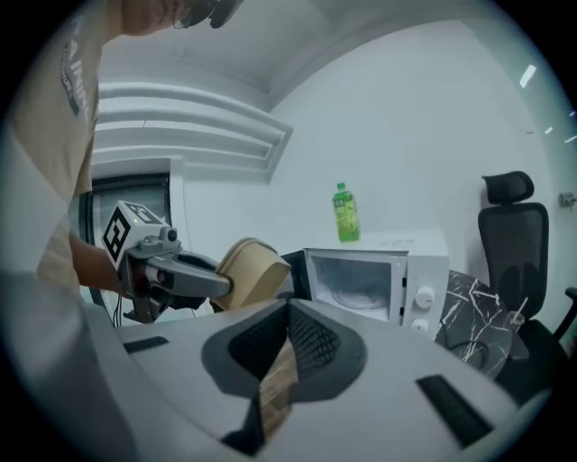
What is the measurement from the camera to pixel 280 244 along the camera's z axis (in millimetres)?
1539

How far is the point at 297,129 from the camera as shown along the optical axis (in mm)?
1139

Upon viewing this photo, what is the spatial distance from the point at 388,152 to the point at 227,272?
3.356 feet

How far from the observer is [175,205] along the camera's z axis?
34.23 inches

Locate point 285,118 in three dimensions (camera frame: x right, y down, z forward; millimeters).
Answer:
(-48, -1204, 1226)

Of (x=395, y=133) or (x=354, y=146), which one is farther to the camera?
(x=354, y=146)

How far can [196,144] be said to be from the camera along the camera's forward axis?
1.026 m

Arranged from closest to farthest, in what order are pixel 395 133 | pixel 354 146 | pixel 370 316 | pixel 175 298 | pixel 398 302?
1. pixel 175 298
2. pixel 398 302
3. pixel 370 316
4. pixel 395 133
5. pixel 354 146

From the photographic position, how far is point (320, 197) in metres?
1.096

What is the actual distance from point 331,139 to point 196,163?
1.199 m

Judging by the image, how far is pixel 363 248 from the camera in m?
0.325

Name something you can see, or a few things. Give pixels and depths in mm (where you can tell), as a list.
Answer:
- black office chair [514, 226]
- green bottle [345, 213]: 429 mm

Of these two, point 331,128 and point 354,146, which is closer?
point 354,146

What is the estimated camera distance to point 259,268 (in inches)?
6.29

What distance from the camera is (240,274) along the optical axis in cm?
15.9

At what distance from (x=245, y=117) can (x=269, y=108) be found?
702 millimetres

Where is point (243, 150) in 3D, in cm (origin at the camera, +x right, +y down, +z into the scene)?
(-52.0, -90.5, 136.8)

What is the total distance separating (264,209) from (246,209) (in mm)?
216
